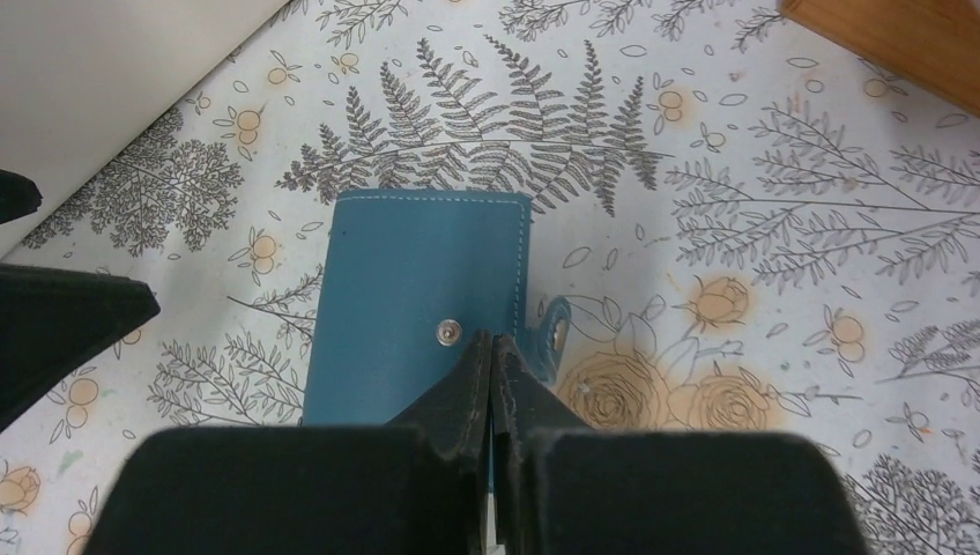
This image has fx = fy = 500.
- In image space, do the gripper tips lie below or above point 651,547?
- above
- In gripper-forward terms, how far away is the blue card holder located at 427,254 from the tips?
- about 38 millimeters
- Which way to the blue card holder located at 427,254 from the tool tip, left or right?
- left
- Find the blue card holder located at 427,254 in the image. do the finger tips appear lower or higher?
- lower
